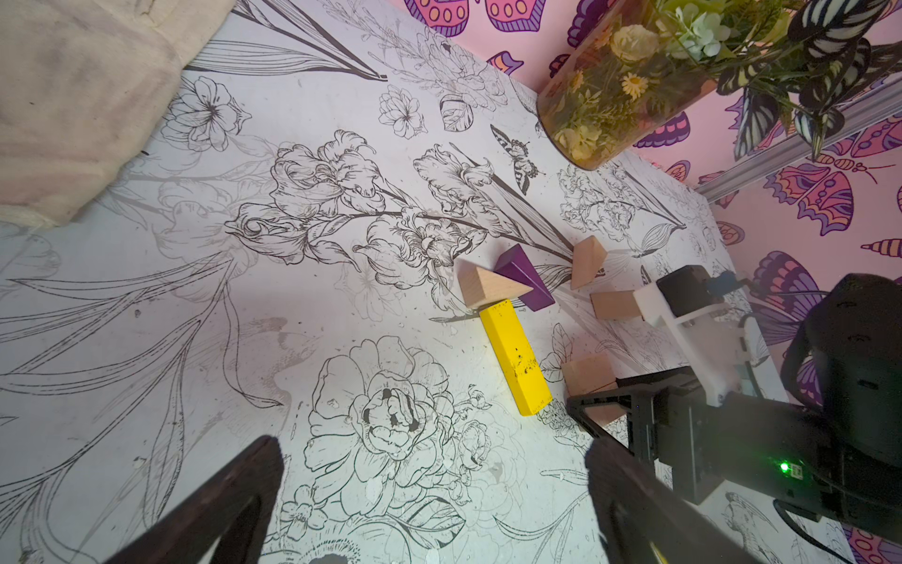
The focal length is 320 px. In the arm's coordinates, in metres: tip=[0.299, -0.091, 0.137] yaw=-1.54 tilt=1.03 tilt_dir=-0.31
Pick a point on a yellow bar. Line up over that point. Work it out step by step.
Yellow bar: pixel (502, 325)
Spot straight below the gripper: (336, 451)
Offset right in the picture ≈ 0.128 m
Offset up in the picture ≈ 0.091 m
Picture right, in the arm's axes = (cos(yaw), sin(yaw)) = (cos(-1.54), sin(-1.54)) = (0.031, -1.000)
Picture up, in the arm's axes = (-sin(yaw), cos(yaw)) = (1.000, 0.031)
Move = offset right × picture right + offset up × picture up = 0.128 × (0.031, -1.000) + 0.091 × (1.000, 0.031) = (0.095, -0.125) m
New position = tip + move = (0.299, -0.091) + (0.095, -0.125) = (0.394, -0.216) m
Length of the move = √(0.095² + (-0.125)²) = 0.157 m
Lined up already (within 0.02 m)? 0.157 ≥ 0.02, so no
